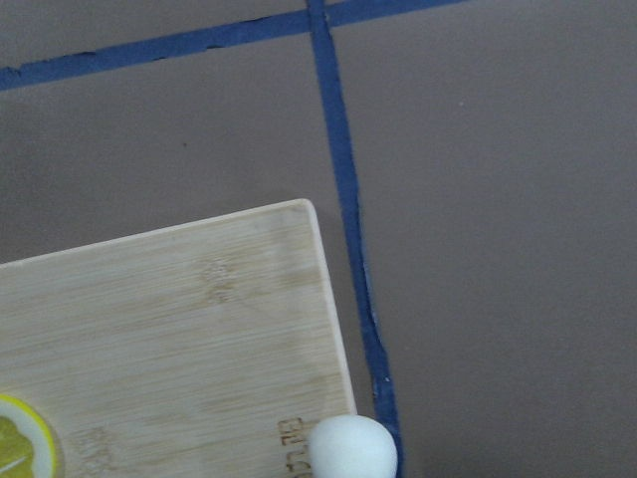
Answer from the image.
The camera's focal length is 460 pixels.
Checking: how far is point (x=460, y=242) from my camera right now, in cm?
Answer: 20.4 centimetres
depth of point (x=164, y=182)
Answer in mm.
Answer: 203 millimetres
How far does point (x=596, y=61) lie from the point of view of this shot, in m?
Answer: 0.204 metres
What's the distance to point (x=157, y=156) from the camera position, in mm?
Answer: 204 millimetres
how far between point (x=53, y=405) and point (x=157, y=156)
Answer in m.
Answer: 0.113 metres
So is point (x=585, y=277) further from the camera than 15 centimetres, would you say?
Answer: Yes
